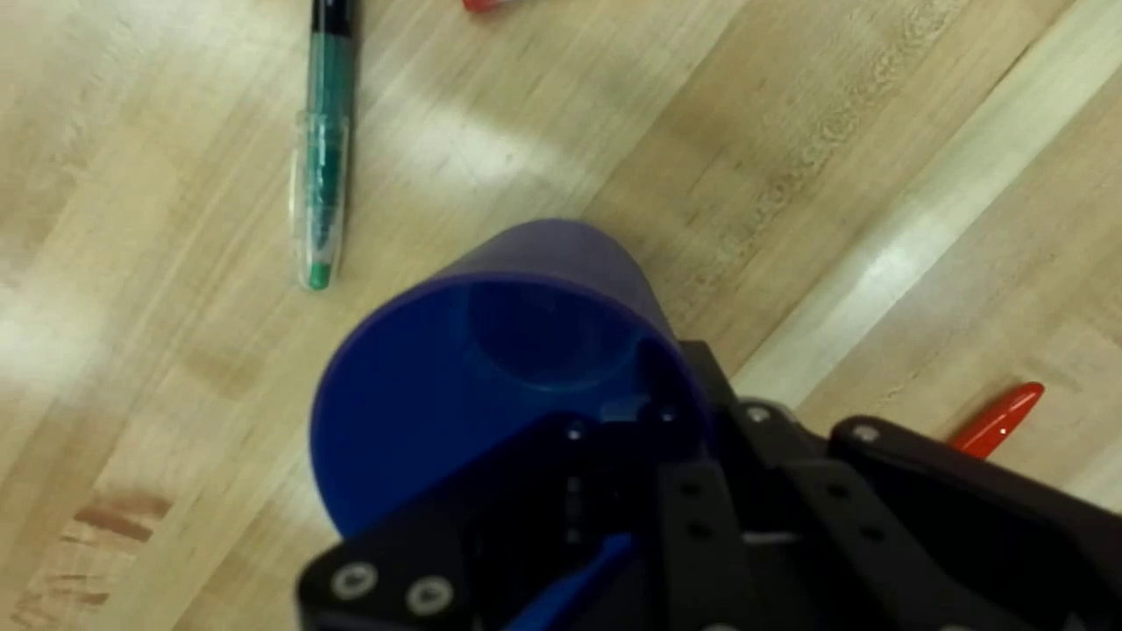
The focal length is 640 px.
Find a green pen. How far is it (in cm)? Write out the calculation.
Location: (325, 145)
Edge pixels: (300, 141), (351, 147)
Apparent size = √((351 - 300)² + (147 - 141)²) = 51 px
Physical size ≈ 1.5 cm
Distance = focal length × physical size / apparent size = 640 × 1.5 / 51 = 18.8 cm
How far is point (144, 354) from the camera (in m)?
0.226
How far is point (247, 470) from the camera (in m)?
0.239
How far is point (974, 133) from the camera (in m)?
0.210
